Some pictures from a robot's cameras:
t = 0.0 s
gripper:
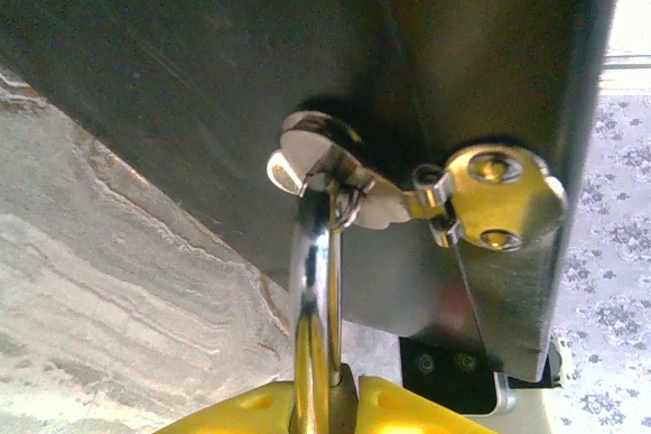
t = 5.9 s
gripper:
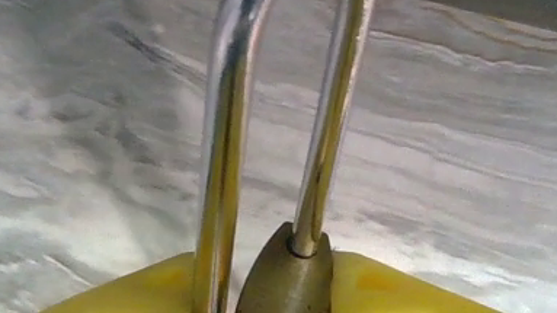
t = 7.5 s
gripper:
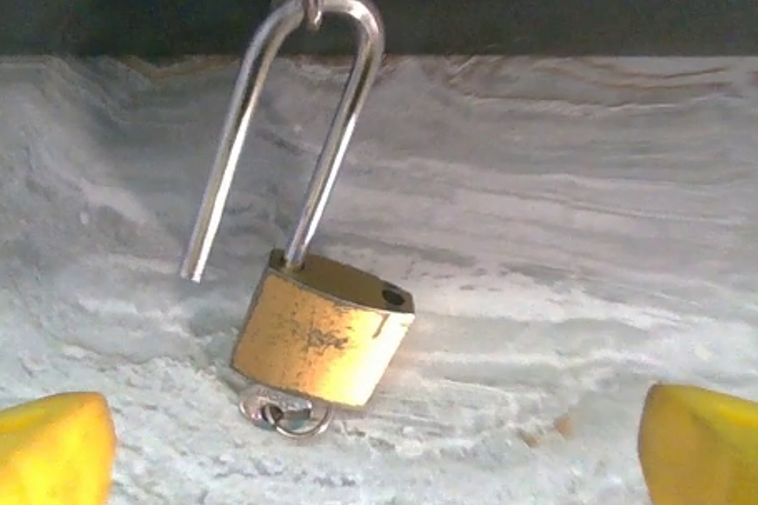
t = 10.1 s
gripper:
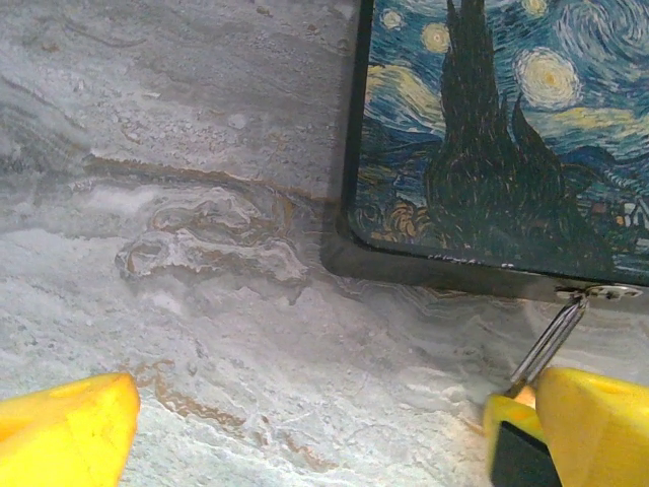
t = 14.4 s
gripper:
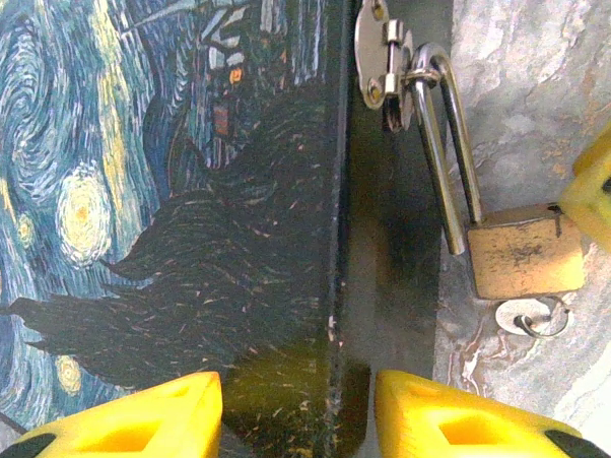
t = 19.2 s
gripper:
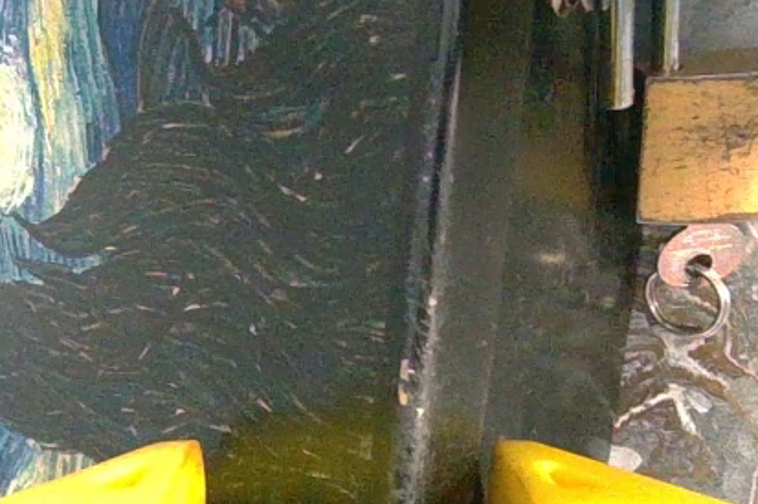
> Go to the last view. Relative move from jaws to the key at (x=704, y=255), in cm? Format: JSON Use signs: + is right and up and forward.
{"right_cm": 6.6, "up_cm": 0.7, "forward_cm": 4.9}
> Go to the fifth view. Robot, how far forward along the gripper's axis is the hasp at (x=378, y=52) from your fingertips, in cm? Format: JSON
{"result_cm": 1.7}
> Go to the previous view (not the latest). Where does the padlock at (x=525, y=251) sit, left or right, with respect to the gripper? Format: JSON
{"result": "right"}
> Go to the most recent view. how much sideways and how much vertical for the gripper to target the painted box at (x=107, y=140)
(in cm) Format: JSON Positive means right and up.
{"right_cm": -3.5, "up_cm": 3.6}
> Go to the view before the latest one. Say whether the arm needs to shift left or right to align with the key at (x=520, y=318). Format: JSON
{"result": "right"}
